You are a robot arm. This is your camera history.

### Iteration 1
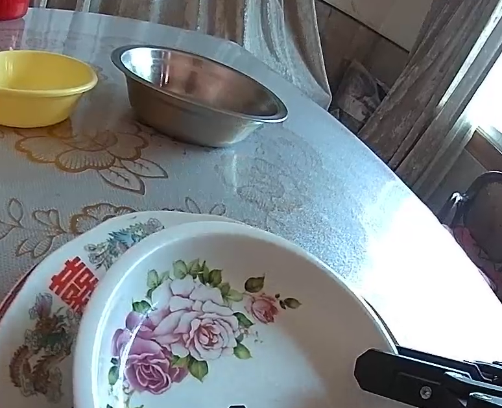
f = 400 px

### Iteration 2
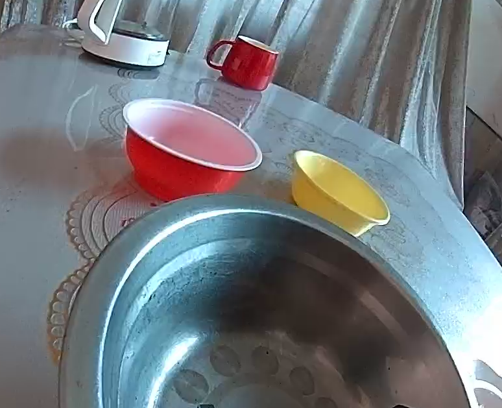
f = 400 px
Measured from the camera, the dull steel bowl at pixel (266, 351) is 169 millimetres away.
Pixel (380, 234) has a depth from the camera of 469 millimetres.
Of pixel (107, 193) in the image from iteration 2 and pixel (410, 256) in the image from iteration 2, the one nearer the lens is pixel (107, 193) in the image from iteration 2.
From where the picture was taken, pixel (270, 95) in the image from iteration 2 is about 779 millimetres away.
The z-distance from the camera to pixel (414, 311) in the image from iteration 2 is 184 millimetres.
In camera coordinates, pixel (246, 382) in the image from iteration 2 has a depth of 153 millimetres.
